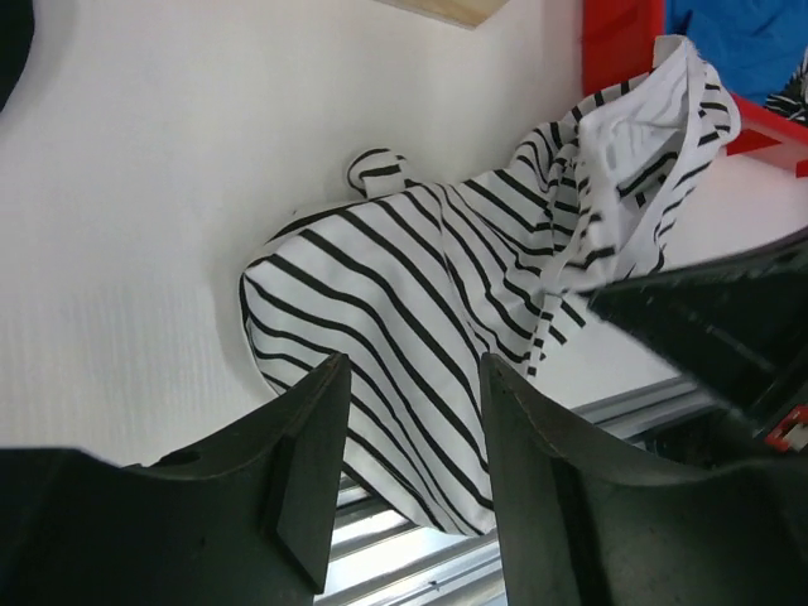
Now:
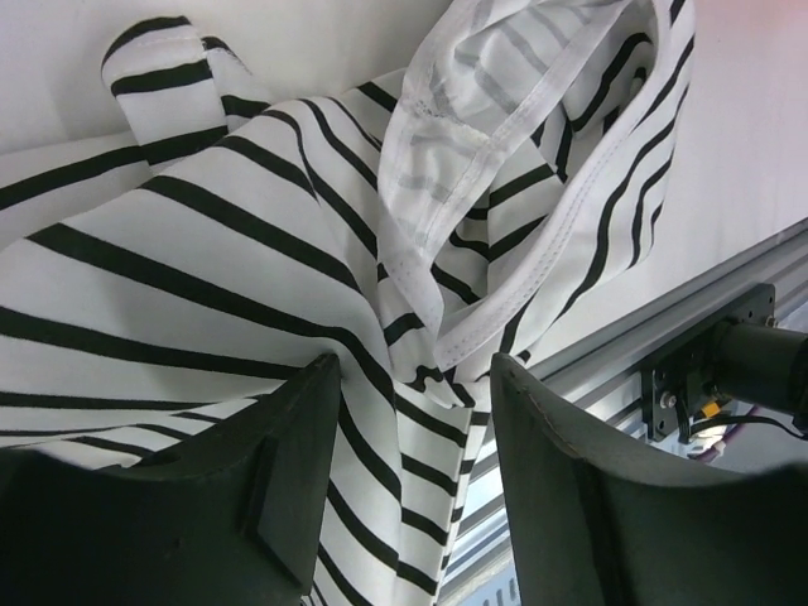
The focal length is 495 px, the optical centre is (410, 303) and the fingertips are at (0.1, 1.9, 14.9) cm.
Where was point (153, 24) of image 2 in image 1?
[374, 151]
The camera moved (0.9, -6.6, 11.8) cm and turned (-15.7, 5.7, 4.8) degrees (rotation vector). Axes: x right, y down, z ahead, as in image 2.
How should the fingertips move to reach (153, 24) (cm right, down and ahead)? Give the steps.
Match in image 1: (374, 151)
Lens distortion: small
Without the rotation = (374, 151) rotated by (15.7, -5.7, -4.8) degrees = (294, -13)
Disparity in x = 294 − 153 = 141 px
Pixels from centre = 294 − 410 = -116 px
Depth = (focal length × move right − pixels from centre × move ahead) ÷ disparity = (495 × 0.9 − (-116) × 11.8) ÷ 141 = (445.5 − (-1368.8)) ÷ 141 = 1814.3 ÷ 141 = 12.9 cm
Right of the camera ≈ -6.8 cm
Down from the camera ≈ -7.4 cm
From the fingertips = (right, down, depth) − fingertips = (-6.8, -7.4, 12.9) − (0.1, 1.9, 14.9) = (-6.9, -9.3, -2.0) cm
Would the fingertips close on that exact spot? no
